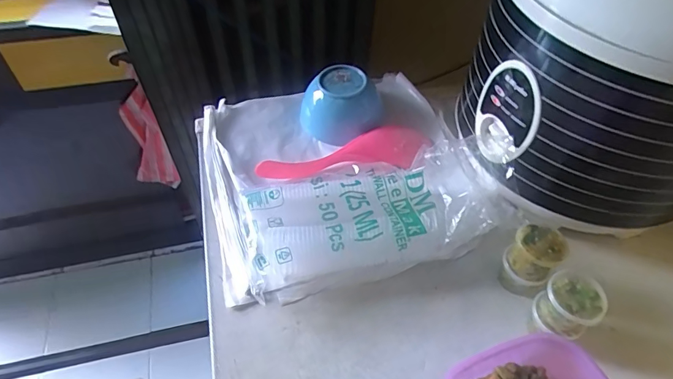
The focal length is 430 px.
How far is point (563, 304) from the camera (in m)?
0.324
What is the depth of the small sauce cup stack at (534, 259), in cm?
37.1
